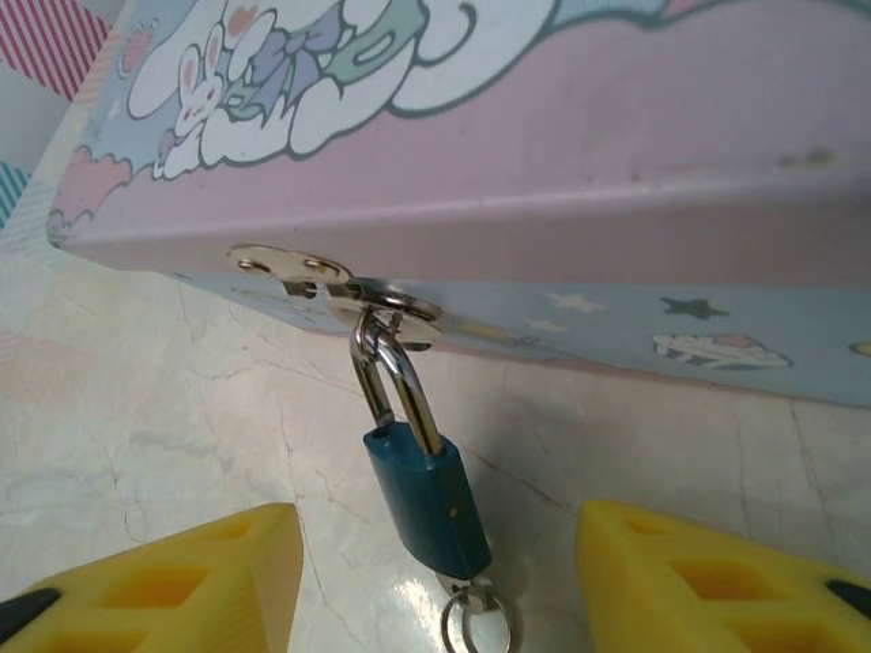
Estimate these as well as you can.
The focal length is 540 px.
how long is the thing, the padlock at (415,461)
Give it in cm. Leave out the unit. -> 5.3
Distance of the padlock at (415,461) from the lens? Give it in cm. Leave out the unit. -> 9.5
